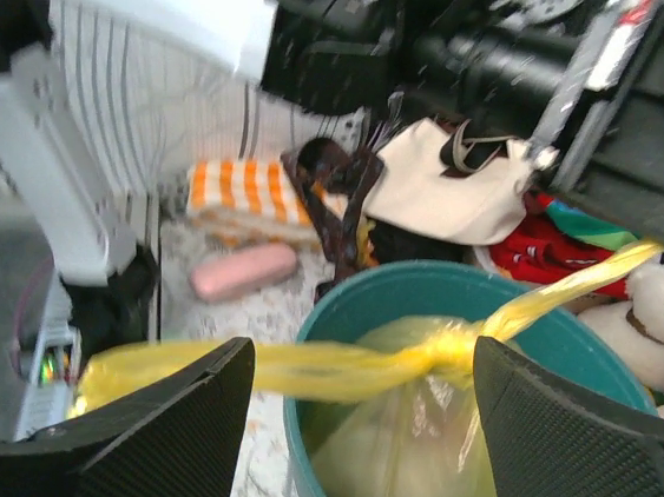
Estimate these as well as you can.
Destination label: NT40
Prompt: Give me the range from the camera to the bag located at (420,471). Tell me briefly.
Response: Maybe 24.2 centimeters.

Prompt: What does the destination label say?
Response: NT40

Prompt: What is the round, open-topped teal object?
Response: A bin

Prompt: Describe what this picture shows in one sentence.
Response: Two dark gripper fingers are at a knotted strip of yellow plastic above a teal bin with a bag inside, with striped cloth, a pink case and other household items behind it.

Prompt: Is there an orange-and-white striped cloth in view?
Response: Yes, there is an orange-and-white striped cloth in the background.

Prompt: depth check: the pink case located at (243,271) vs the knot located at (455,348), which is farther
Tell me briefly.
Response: The pink case, I'd say.

